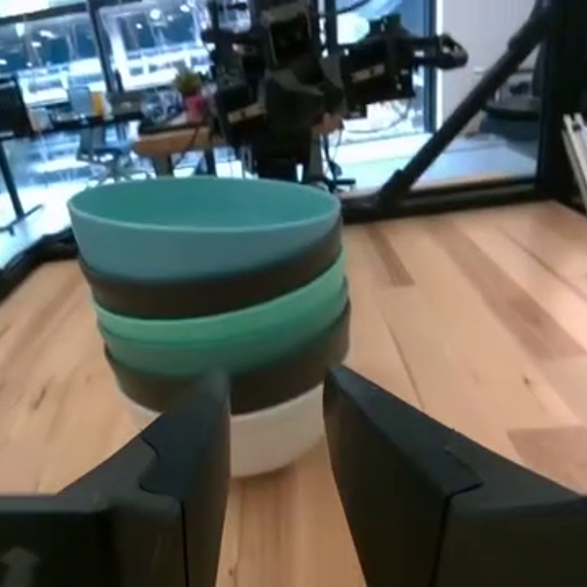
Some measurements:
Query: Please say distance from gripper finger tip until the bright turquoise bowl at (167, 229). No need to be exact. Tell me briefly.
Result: From the fingertips, the distance to the bright turquoise bowl at (167, 229) comes to 5 in.
